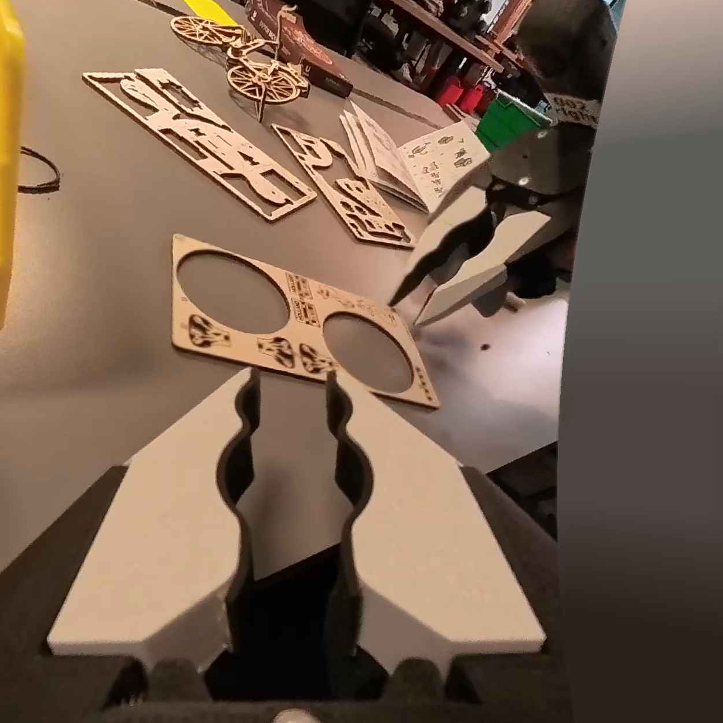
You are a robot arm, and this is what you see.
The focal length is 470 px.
Q1. Find the distance between point x=68, y=344 and the camera. [m] Reply in plain English.
A1. Point x=68, y=344 has a depth from the camera of 0.176 metres.

Q2. How far is point x=55, y=196 from where the picture was taken, in m? Reply in plain English.
A2. Relative to the camera, point x=55, y=196 sits at a depth of 0.232 metres.

Q3. Is point x=371, y=50 further away from the camera than point x=252, y=213?
A3. Yes

Q4. Point x=172, y=344 is how far from the camera, in m? Reply in plain English.
A4. Judging by eye, point x=172, y=344 is 0.208 metres from the camera.

Q5. Can you tell how far point x=86, y=660 is from the camera, in m? Reply in plain English.
A5. The camera sees point x=86, y=660 at a depth of 0.052 metres.

